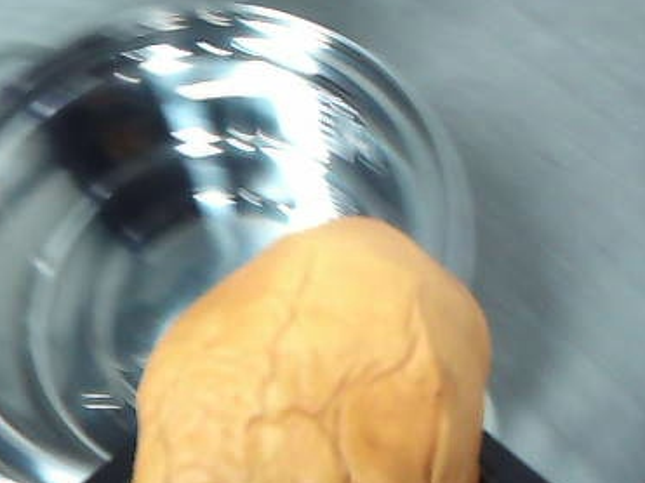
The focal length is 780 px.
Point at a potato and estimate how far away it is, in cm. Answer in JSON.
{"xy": [308, 463], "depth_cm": 9.0}
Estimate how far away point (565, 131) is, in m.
0.486
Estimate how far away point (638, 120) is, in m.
0.485
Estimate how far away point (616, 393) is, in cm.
42.2
